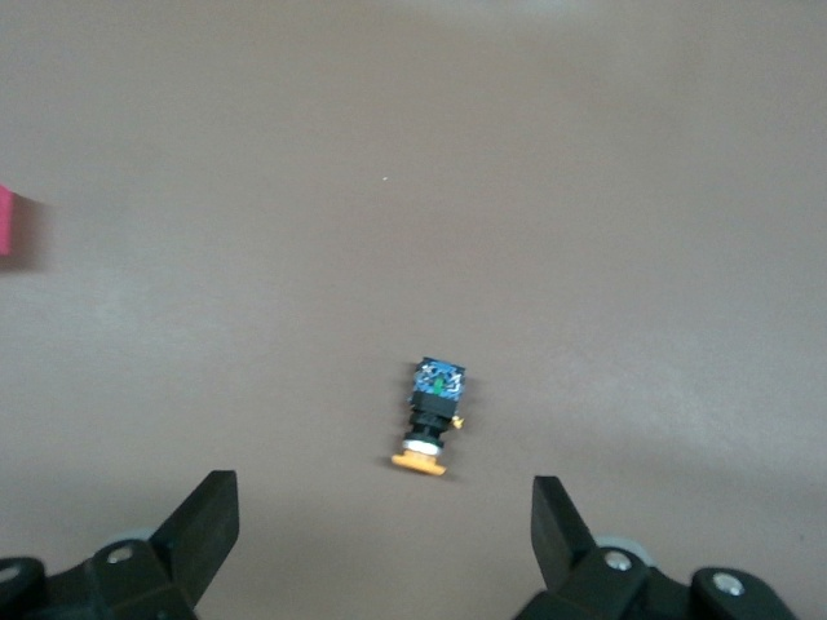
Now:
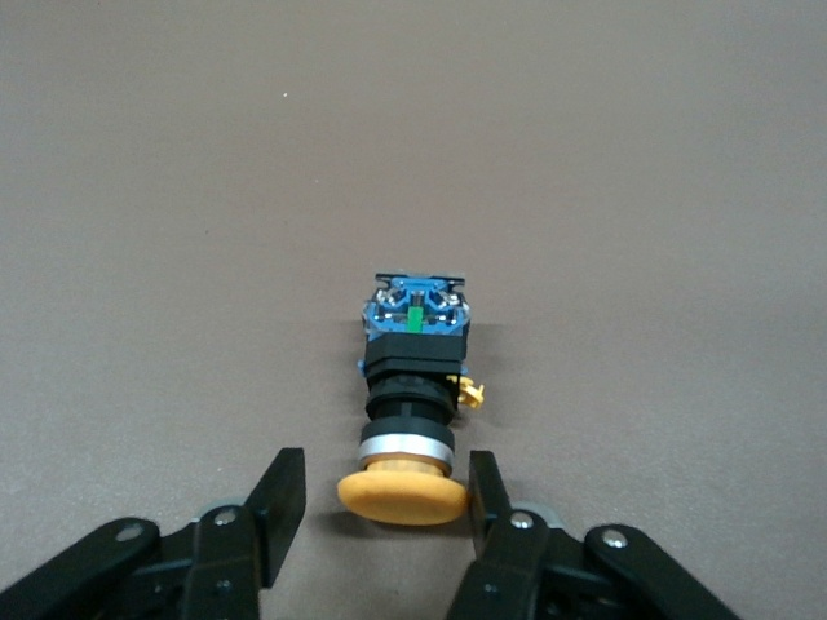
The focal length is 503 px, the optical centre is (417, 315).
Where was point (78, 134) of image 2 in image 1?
[249, 185]
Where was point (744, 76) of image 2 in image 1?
[687, 226]
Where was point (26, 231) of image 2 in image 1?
[228, 262]
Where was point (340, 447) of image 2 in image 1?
[393, 428]
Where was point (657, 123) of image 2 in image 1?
[614, 255]
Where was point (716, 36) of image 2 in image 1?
[687, 181]
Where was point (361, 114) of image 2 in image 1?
[431, 206]
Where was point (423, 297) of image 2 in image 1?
[444, 374]
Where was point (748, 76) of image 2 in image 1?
[690, 226]
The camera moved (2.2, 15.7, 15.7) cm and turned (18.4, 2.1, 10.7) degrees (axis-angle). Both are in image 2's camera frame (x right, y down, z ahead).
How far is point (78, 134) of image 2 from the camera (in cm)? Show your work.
In image 1: (249, 185)
Lens distortion: small
Corrected for the turn = (249, 185) rotated by (-18.4, -2.1, -10.7) degrees = (226, 383)
Shift in y = 383 - 134 = 249 px
Pixels from centre = 383 - 315 = 68 px
Depth = (focal length · move down - pixels from centre · move ahead) / shift = (503 · 15.7 - 68 · 15.7) / 249 = (7897.1 - 1067.6) / 249 = 6829.5 / 249 = 27.4 cm
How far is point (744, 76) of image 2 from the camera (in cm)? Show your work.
In image 1: (687, 226)
Lens distortion: small
Corrected for the turn = (687, 226) rotated by (-18.4, -2.1, -10.7) degrees = (653, 343)
Shift in y = 343 - 76 = 267 px
Pixels from centre = 343 - 315 = 28 px
Depth = (focal length · move down - pixels from centre · move ahead) / shift = (503 · 15.7 - 28 · 15.7) / 267 = (7897.1 - 439.6) / 267 = 7457.5 / 267 = 27.9 cm
